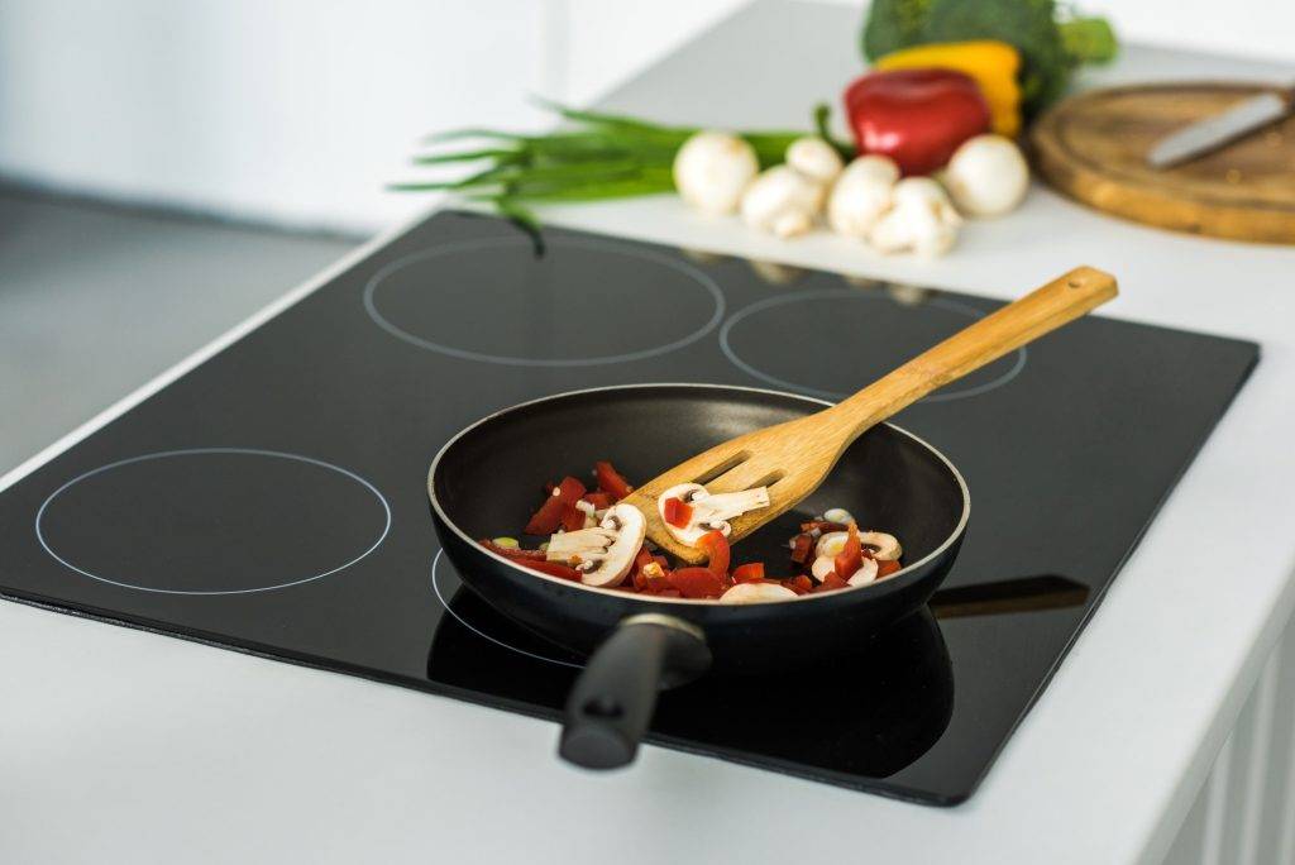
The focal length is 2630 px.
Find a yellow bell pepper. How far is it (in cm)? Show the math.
Location: (979, 67)
Edges: (885, 55), (1019, 94)
Size in pixels = √((1019 - 885)² + (94 - 55)²) = 140 px
Actual size ≈ 9.2 cm
Depth = focal length × actual size / size in pixels = 2630 × 9.2 / 140 = 172.8 cm
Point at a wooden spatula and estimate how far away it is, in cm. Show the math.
Location: (861, 411)
Edges: (648, 531), (1110, 275)
Size in pixels = √((1110 - 648)² + (531 - 275)²) = 528 px
Actual size ≈ 24.0 cm
Depth = focal length × actual size / size in pixels = 2630 × 24.0 / 528 = 119.5 cm
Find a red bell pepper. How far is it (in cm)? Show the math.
Location: (916, 115)
Edges: (847, 115), (988, 115)
Size in pixels = 988 - 847 = 141 px
Actual size ≈ 8.9 cm
Depth = focal length × actual size / size in pixels = 2630 × 8.9 / 141 = 166.0 cm
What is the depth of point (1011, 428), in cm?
133.7
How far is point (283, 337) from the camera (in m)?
1.416
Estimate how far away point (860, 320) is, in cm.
148.4
